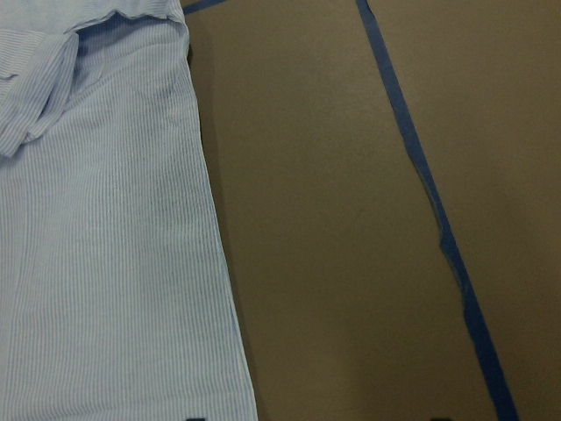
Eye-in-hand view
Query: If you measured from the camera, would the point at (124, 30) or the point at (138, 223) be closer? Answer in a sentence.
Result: The point at (138, 223) is the nearer one.
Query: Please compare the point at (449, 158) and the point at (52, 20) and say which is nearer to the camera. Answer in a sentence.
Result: The nearer one is the point at (449, 158).
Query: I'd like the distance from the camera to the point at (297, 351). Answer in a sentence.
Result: It's 238 millimeters away.
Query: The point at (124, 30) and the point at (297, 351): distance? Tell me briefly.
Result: Estimated: 306 millimeters.
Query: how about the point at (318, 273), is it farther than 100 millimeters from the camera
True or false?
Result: True
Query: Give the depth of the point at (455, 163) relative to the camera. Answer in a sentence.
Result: The camera is 256 millimeters from the point at (455, 163).
